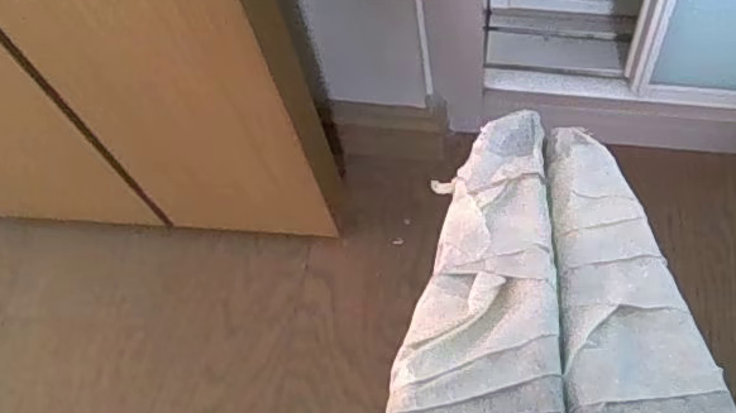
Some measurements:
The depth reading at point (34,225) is 81 cm.
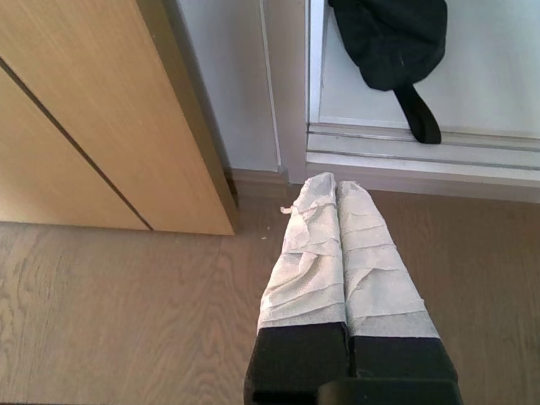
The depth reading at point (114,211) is 69 cm.
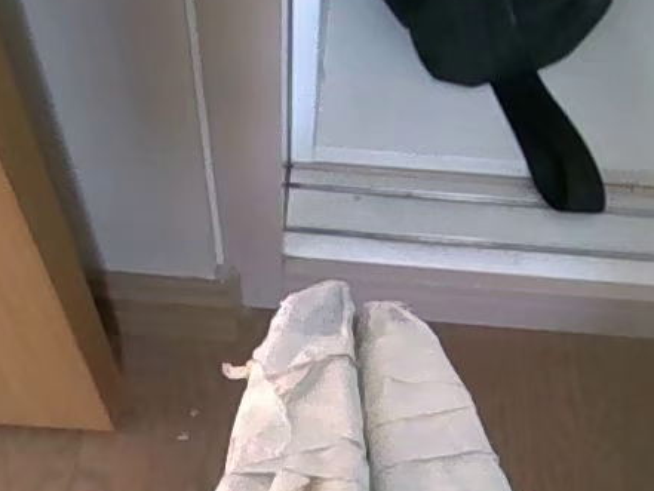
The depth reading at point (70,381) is 64 cm.
